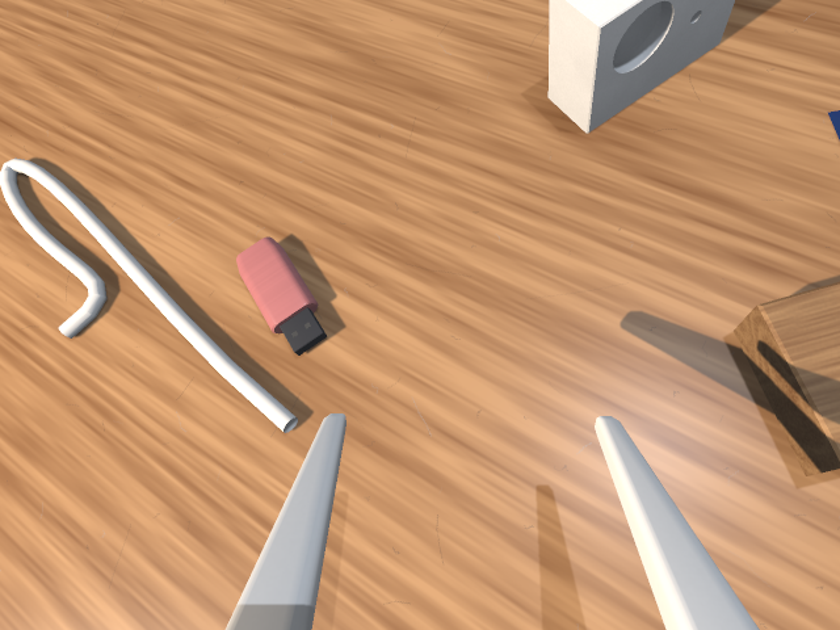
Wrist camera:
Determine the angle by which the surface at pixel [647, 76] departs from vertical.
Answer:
0 degrees
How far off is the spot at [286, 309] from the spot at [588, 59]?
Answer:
0.13 meters
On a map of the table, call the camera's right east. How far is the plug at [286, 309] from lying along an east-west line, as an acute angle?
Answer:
57 degrees
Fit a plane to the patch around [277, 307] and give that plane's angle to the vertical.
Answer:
90 degrees
